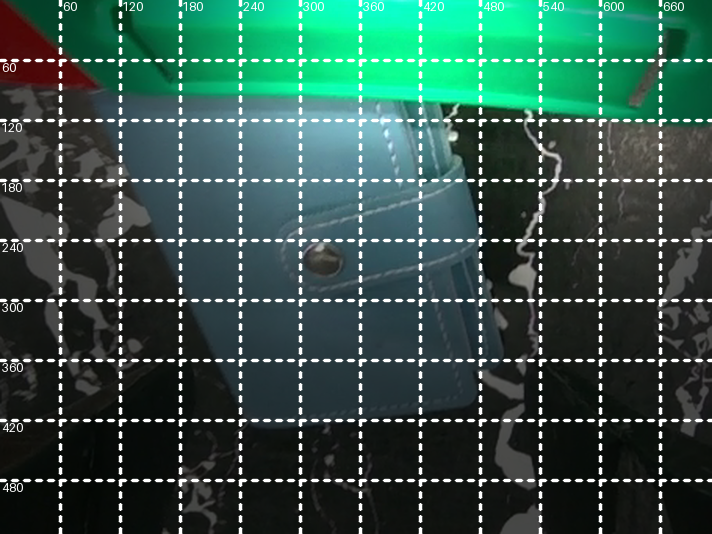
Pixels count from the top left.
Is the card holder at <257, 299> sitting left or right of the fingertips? Left.
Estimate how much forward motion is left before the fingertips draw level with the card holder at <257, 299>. 0.028 m.
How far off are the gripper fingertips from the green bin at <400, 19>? 0.074 m.
